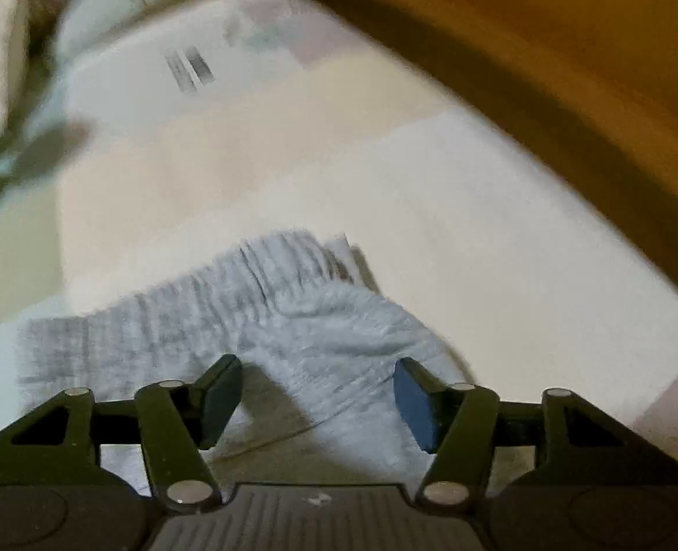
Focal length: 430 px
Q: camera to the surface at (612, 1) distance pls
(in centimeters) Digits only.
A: 16.8
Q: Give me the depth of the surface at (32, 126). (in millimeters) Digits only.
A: 377
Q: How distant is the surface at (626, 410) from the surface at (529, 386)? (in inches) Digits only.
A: 2.1
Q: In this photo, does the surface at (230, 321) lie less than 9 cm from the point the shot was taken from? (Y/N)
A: N
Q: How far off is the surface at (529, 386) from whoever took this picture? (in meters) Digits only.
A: 0.182
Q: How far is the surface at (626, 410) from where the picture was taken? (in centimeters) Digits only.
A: 16.8
